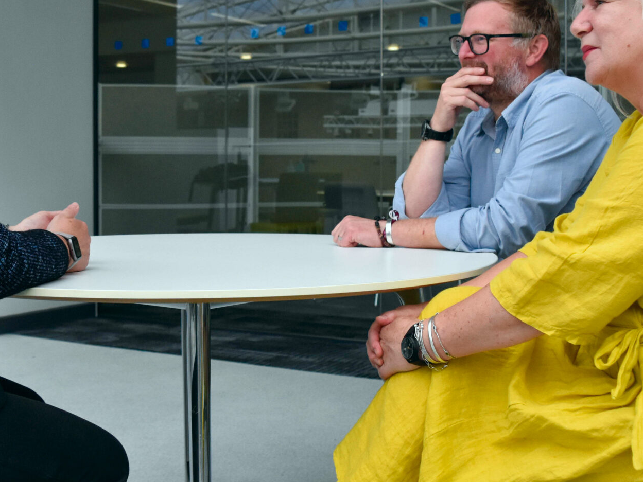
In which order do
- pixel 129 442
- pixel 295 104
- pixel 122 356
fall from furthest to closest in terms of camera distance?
pixel 295 104, pixel 122 356, pixel 129 442

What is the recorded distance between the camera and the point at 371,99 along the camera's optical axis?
5029mm

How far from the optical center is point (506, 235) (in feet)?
6.61

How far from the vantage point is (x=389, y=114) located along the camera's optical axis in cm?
500

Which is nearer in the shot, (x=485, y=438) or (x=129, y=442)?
(x=485, y=438)

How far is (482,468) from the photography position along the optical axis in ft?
4.26

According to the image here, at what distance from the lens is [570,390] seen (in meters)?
1.32

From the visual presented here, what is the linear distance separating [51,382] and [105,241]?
5.93 ft

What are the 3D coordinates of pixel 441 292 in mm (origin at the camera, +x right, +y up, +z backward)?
(194, -83, -1435)

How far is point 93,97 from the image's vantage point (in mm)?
5627

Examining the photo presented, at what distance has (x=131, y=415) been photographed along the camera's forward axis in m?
3.34

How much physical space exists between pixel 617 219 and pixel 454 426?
39cm

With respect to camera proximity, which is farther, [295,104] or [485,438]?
[295,104]

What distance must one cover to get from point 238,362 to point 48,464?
3088 mm

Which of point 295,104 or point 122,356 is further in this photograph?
point 295,104

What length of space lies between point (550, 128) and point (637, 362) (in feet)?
2.91

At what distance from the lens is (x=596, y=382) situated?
1320 mm

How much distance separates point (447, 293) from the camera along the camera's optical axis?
4.81 feet

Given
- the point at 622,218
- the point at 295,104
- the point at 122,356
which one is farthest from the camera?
the point at 295,104

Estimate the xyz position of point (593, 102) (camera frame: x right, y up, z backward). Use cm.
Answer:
(65, 34, -210)

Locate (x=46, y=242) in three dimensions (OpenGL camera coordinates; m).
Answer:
(-0.47, 0.00, -1.44)

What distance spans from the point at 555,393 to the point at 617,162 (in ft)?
1.14

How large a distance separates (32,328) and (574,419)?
438 centimetres
